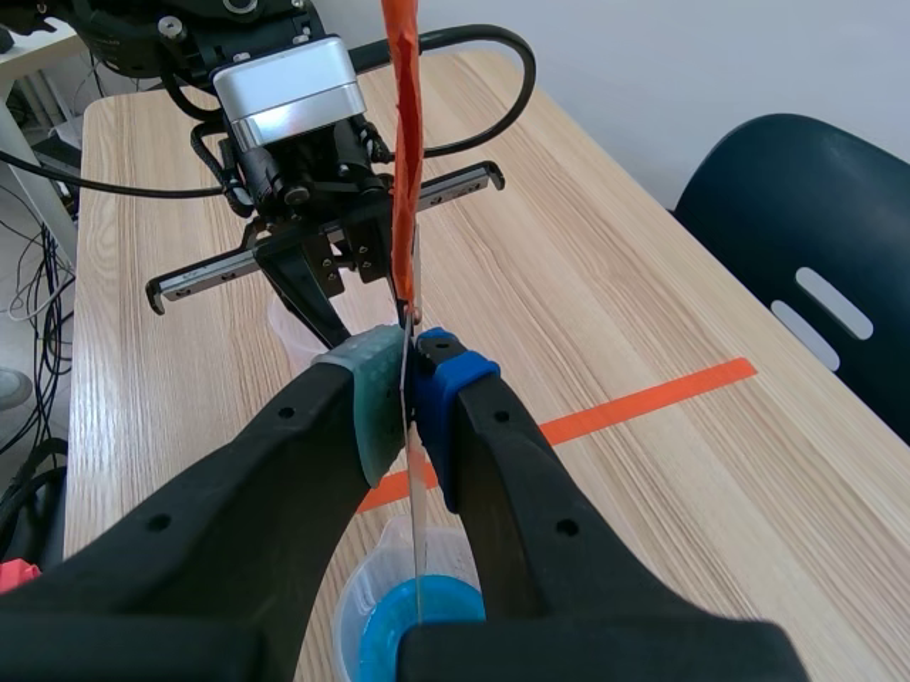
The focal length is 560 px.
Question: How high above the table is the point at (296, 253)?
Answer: around 19.9 centimetres

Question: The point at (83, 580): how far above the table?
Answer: around 30.9 centimetres

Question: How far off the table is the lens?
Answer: around 36.9 centimetres

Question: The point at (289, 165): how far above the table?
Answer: around 22.6 centimetres

